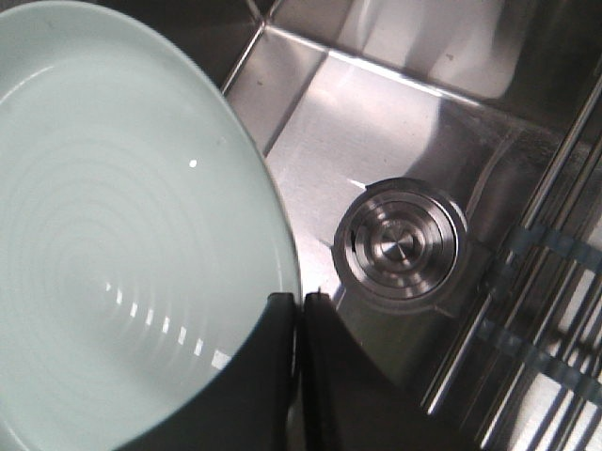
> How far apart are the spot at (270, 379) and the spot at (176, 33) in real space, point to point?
47.9 centimetres
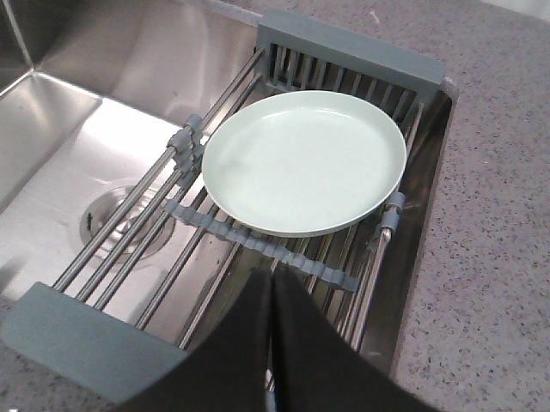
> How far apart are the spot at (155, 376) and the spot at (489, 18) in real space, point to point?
50.5 centimetres
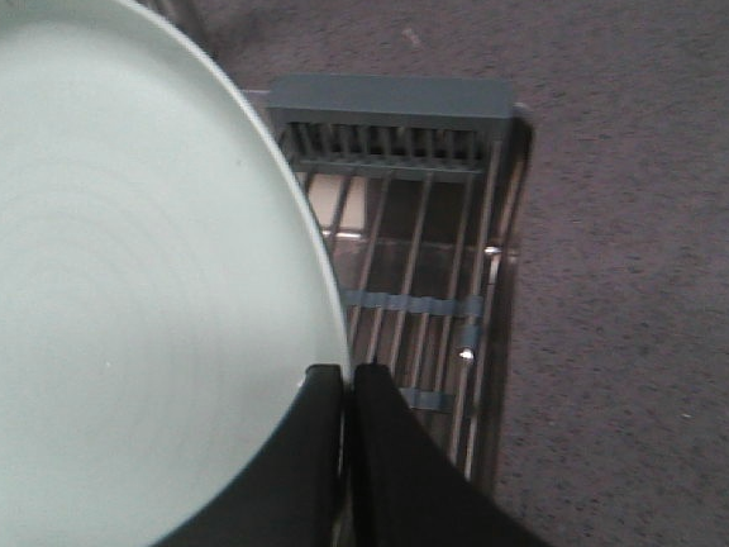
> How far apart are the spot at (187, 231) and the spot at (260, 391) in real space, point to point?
4.5 centimetres
